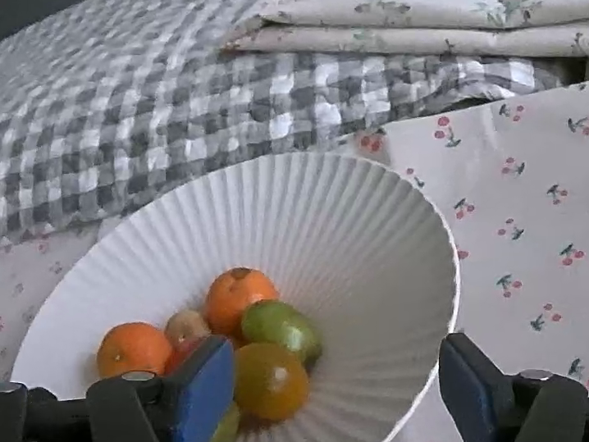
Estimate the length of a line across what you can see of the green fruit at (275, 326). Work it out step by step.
Physical size ~ 3.5 cm
Edge pixels: (244, 313), (321, 345)
Size in the image = sqrt((321 - 244)**2 + (345 - 313)**2) = 83 px
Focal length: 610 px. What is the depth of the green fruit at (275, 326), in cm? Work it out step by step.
Distance = focal length * physical size / size in the image = 610 * 3.5 / 83 = 25.7 cm
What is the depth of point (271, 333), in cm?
24.8
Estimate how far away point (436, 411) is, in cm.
22.5
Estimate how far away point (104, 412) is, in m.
0.082
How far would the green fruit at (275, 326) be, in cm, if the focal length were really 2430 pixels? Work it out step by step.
Distance = focal length * physical size / size in the image = 2430 * 3.5 / 83 = 102.5 cm
